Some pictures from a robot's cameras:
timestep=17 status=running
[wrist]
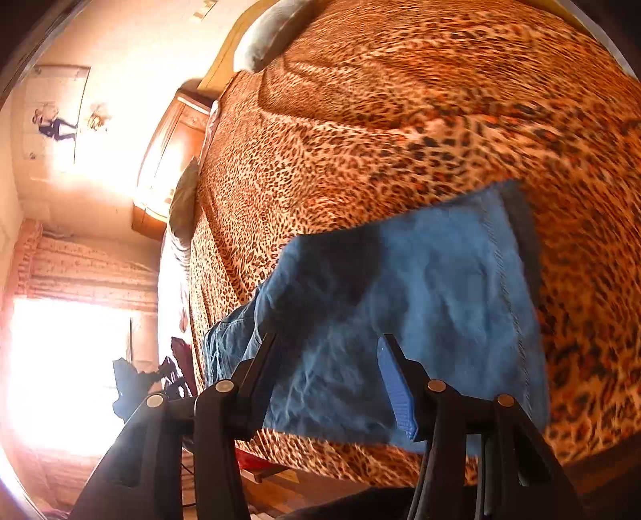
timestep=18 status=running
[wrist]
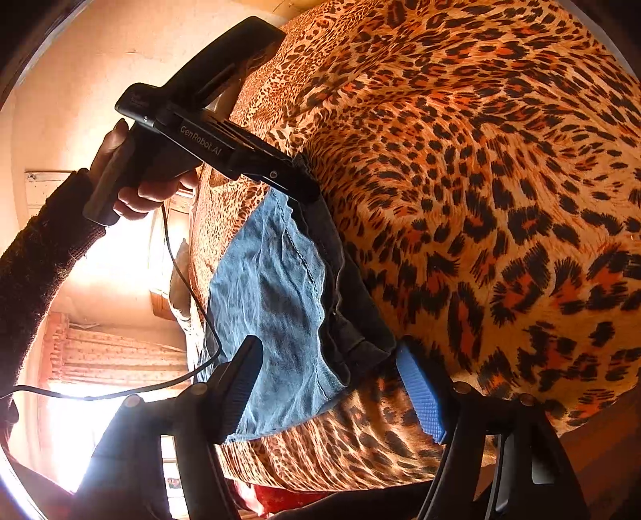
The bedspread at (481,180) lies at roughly 5in from the camera.
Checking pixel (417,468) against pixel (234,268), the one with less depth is pixel (417,468).
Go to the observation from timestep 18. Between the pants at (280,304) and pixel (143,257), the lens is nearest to the pants at (280,304).
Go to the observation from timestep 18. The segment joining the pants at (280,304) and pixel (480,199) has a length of 9in.
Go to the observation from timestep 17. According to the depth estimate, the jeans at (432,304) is 8in from the camera.
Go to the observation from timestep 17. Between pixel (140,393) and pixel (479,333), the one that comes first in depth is pixel (479,333).
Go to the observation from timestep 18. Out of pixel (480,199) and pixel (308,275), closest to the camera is pixel (480,199).
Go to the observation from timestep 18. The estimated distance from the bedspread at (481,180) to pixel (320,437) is 11in.
